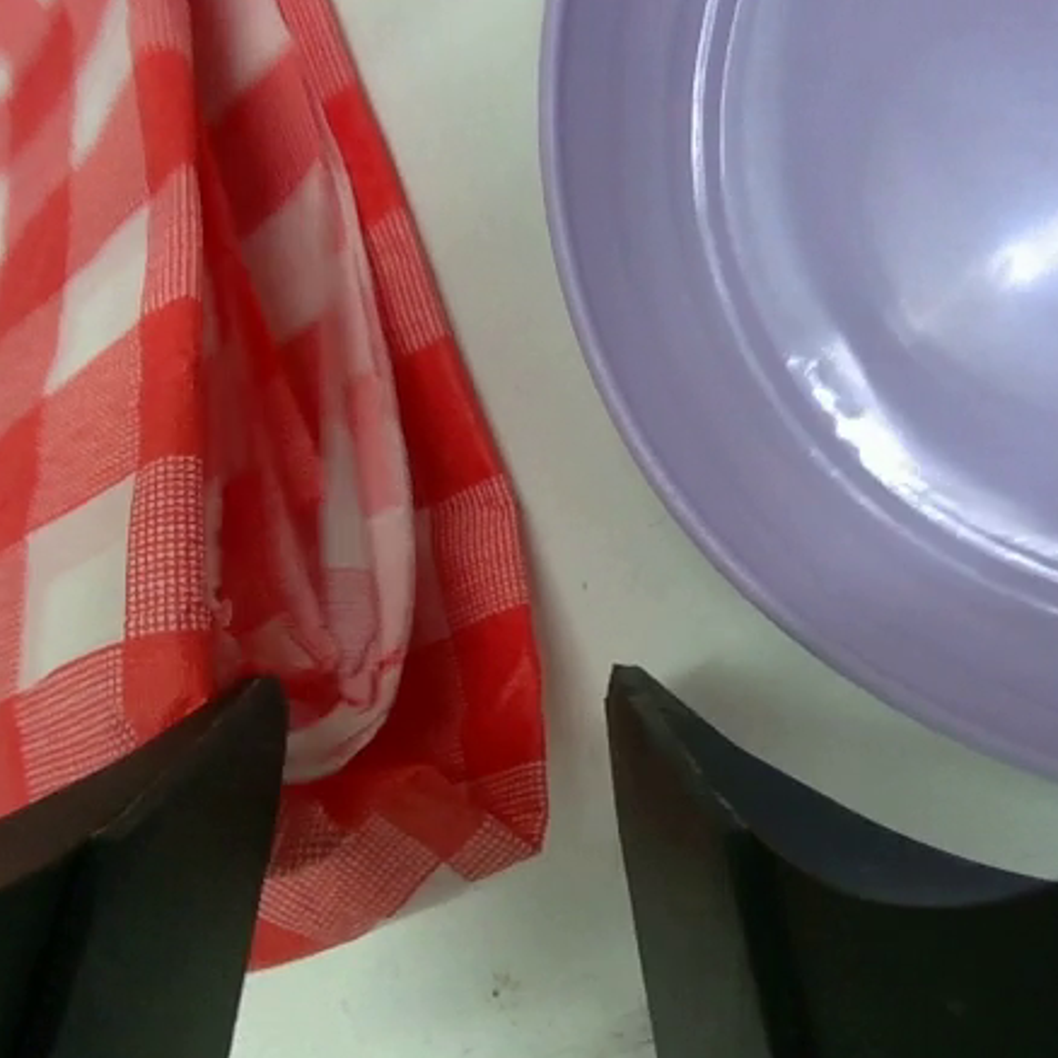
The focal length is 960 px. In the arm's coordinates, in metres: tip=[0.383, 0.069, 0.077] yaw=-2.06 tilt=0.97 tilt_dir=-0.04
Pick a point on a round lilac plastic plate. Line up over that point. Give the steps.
Round lilac plastic plate: at (899, 242)
Spot straight below the gripper: (590, 656)
Offset right in the picture: about 0.058 m
Offset up in the picture: about 0.073 m
Picture right, in the arm's axes = (cos(yaw), sin(yaw)) = (cos(-2.06), sin(-2.06)) = (-0.470, -0.883)
Picture up, in the arm's axes = (-sin(yaw), cos(yaw)) = (0.883, -0.470)
Move = offset right * picture right + offset up * picture up = 0.058 * (-0.470, -0.883) + 0.073 * (0.883, -0.470) = (0.037, -0.086) m
New position = tip + move = (0.383, 0.069) + (0.037, -0.086) = (0.420, -0.017) m
Length of the move = sqrt(0.037^2 + (-0.086)^2) = 0.094 m
Lined up already (within 0.02 m)? 0.094 >= 0.02, so no
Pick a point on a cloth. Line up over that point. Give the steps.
Cloth: at (95, 431)
Spot straight below the gripper: (590, 656)
Offset right in the picture: about -0.053 m
Offset up in the picture: about 0.042 m
Picture right, in the arm's axes = (cos(yaw), sin(yaw)) = (cos(-2.06), sin(-2.06)) = (-0.470, -0.883)
Picture up, in the arm's axes = (-sin(yaw), cos(yaw)) = (0.883, -0.470)
Move = offset right * picture right + offset up * picture up = -0.053 * (-0.470, -0.883) + 0.042 * (0.883, -0.470) = (0.062, 0.027) m
New position = tip + move = (0.383, 0.069) + (0.062, 0.027) = (0.445, 0.096) m
Length of the move = sqrt(0.062^2 + 0.027^2) = 0.068 m
Lined up already (within 0.02 m)? 0.068 >= 0.02, so no
